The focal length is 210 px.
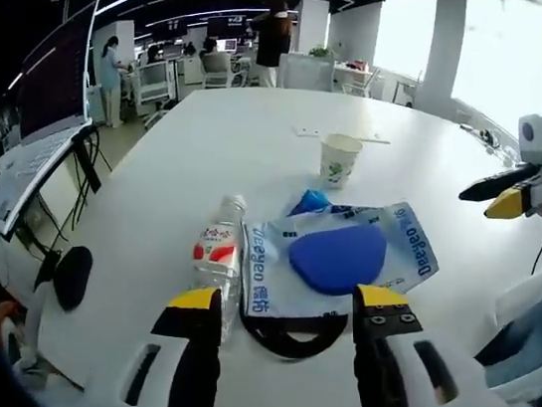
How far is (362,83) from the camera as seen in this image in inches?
109.22

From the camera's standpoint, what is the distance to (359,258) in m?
0.206

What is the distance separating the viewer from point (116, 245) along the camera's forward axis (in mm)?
251

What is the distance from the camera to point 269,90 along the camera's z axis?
92.7 cm

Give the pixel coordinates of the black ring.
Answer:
(295, 326)

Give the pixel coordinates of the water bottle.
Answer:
(216, 254)

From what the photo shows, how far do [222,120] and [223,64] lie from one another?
2279 mm

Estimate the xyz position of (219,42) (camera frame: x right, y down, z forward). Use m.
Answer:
(-0.876, -2.506, 2.519)

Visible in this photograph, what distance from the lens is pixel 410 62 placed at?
7.729ft

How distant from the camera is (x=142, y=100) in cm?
217.0

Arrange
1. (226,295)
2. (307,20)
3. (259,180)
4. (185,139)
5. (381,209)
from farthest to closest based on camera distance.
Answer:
(307,20) → (185,139) → (259,180) → (381,209) → (226,295)

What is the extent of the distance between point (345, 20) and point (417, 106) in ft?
12.886

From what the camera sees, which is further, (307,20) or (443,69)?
(307,20)

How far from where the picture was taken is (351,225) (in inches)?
9.40

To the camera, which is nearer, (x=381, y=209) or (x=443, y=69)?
(x=381, y=209)

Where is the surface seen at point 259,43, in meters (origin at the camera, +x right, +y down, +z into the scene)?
(-0.191, -1.960, 2.038)

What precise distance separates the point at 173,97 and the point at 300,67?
1.993 metres

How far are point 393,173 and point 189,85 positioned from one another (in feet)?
16.133

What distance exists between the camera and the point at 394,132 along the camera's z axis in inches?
24.07
